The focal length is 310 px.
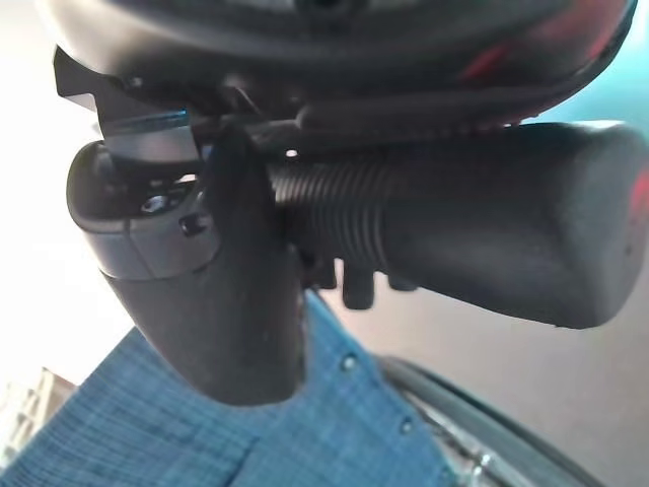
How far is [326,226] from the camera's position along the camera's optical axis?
0.267 ft

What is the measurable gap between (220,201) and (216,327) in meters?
0.031

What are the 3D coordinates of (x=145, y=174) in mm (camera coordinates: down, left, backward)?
(-17, 37, -64)

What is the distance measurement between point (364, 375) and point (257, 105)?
0.215 m

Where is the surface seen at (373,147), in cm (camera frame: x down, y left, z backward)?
(-2.7, -1.2, -7.7)

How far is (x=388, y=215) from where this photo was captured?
0.234 feet

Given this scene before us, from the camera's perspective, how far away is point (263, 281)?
0.258 feet

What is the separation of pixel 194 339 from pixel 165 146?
0.045 m

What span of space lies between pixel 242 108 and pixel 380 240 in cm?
4.2

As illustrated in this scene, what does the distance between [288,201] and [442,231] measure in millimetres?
43

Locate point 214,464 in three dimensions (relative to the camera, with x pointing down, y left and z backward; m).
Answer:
(0.101, 0.053, -0.146)

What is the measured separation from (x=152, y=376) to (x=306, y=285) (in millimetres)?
79

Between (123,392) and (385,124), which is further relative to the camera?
(123,392)

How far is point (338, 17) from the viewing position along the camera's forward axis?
0.052m

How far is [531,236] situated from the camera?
5.7cm

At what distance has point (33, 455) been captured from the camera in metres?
0.099

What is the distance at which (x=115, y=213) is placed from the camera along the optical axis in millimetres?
60

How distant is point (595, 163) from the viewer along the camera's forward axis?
0.054 meters

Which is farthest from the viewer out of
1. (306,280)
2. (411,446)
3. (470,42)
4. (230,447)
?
(411,446)

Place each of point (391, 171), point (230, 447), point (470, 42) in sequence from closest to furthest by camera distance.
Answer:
point (470, 42)
point (391, 171)
point (230, 447)

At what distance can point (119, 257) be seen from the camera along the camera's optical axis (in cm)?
6.2

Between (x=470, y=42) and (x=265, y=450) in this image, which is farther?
(x=265, y=450)
